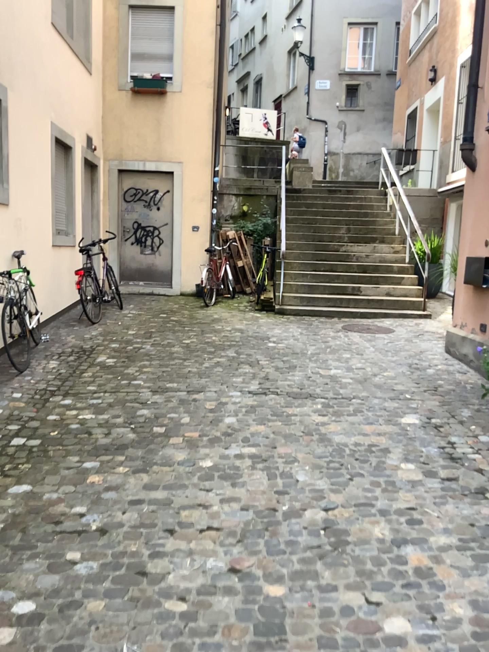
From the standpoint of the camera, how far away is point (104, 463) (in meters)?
3.32

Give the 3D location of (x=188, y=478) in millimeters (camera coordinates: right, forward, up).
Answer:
(-322, 3143, -935)

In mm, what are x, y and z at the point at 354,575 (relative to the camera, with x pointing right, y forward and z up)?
(478, 2326, -1110)

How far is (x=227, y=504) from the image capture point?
288cm

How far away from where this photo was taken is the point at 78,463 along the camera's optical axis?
331cm

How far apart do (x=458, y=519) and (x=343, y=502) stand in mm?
579

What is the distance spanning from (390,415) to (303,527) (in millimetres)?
1733

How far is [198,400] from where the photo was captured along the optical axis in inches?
175

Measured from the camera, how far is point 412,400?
4504 millimetres

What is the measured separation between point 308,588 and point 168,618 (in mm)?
590

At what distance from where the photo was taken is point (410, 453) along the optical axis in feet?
11.5

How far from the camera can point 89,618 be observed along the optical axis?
6.79ft

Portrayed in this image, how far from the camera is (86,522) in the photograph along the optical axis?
2.70 meters

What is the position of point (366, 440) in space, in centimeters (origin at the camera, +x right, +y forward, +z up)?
(85, 369, -84)

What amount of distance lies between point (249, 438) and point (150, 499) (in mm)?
986

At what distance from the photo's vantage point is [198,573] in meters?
2.34
